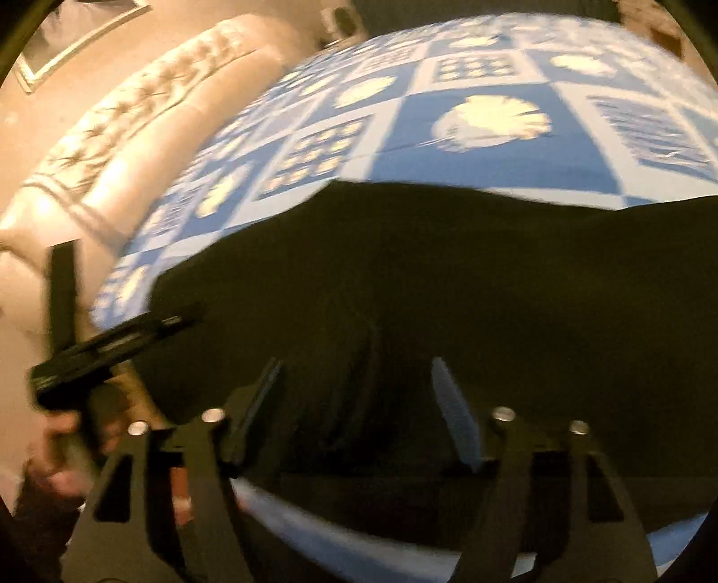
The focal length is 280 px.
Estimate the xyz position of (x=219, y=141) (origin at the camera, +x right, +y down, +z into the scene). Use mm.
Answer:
(-538, -576, 843)

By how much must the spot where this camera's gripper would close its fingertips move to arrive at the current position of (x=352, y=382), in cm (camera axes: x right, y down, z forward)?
(-0.6, 1.3, 1.6)

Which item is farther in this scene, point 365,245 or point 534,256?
point 365,245

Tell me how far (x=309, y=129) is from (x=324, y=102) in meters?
0.175

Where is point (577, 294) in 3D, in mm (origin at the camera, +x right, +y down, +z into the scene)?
(124, 1, 122)

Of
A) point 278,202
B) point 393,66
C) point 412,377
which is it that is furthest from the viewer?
point 393,66

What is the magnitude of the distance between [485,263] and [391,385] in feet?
0.304

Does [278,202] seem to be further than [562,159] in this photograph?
Yes

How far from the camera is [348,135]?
36.8 centimetres

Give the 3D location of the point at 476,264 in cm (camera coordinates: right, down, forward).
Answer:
(7.2, -1.7, 16.0)

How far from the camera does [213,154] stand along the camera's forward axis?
2.562 ft

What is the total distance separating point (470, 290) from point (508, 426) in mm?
97

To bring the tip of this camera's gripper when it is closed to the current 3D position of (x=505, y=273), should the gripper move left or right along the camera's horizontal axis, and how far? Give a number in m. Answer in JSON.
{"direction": "right", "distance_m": 0.086}

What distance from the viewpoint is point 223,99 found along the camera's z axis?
83.2 centimetres

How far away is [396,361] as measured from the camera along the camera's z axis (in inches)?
5.73

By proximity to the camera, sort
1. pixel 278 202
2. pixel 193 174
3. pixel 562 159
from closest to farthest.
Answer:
1. pixel 562 159
2. pixel 278 202
3. pixel 193 174

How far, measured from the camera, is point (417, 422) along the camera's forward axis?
0.123m

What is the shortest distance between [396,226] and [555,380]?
151mm

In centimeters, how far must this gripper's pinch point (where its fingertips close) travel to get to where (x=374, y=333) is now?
3.3

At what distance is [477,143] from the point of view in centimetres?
23.4

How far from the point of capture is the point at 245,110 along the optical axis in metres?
0.923

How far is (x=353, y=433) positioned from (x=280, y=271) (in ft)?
0.486

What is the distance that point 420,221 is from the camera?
198mm

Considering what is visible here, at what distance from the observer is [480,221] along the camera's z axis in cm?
17.7

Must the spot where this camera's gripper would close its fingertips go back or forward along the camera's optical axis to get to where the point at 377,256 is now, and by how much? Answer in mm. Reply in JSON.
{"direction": "forward", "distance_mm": 66}

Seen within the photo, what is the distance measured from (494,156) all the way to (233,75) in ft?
3.985
